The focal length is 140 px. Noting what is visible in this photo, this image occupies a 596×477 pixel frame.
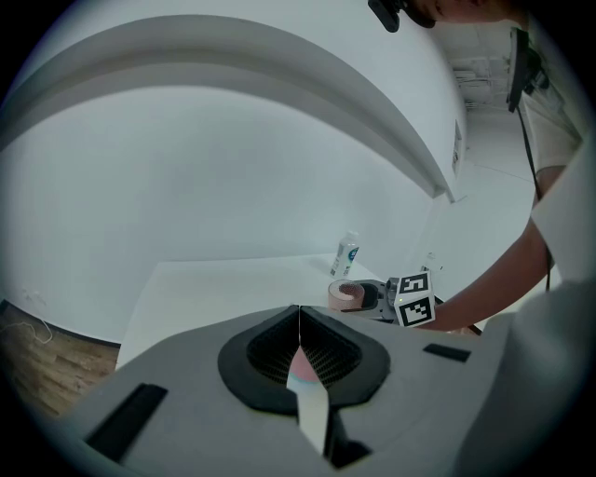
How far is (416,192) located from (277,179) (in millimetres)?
1202

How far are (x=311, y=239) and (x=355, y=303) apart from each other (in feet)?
1.341

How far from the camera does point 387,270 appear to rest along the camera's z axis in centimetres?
119.2

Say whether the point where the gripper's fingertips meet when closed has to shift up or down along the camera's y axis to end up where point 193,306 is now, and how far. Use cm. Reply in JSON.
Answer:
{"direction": "down", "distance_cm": 10.7}

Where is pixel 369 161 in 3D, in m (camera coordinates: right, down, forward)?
(0.363, -0.396, 0.630)

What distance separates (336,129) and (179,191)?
63.8 cm

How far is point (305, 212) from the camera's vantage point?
58.4 cm

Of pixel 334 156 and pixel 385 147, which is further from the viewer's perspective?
pixel 385 147

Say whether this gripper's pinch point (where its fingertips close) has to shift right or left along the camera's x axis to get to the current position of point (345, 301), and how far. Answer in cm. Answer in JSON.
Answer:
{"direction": "right", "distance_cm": 8.7}

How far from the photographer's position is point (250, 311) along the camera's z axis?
304 millimetres

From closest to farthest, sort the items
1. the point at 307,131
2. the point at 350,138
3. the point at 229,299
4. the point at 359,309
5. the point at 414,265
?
the point at 359,309, the point at 229,299, the point at 307,131, the point at 350,138, the point at 414,265

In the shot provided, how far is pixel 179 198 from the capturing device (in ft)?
1.185

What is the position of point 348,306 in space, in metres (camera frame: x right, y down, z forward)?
(0.101, 0.138, 0.260)

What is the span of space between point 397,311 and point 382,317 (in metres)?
0.033

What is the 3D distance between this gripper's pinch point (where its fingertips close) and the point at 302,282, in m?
0.358

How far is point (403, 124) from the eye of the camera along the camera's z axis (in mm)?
474

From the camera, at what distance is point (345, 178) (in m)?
0.606

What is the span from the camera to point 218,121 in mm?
325

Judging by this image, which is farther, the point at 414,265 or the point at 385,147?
the point at 414,265

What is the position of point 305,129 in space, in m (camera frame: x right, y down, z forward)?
(0.027, -0.406, 0.451)

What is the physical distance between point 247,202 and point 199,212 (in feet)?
0.542

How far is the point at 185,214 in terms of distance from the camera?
1.272ft

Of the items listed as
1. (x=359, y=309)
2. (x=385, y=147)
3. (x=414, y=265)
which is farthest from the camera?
(x=414, y=265)

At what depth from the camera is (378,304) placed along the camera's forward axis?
237 millimetres

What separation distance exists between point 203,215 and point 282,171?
0.315 m

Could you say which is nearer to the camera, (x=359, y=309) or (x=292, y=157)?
(x=359, y=309)

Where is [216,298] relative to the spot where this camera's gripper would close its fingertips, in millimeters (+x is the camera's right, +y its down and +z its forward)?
(-216, 100, 200)
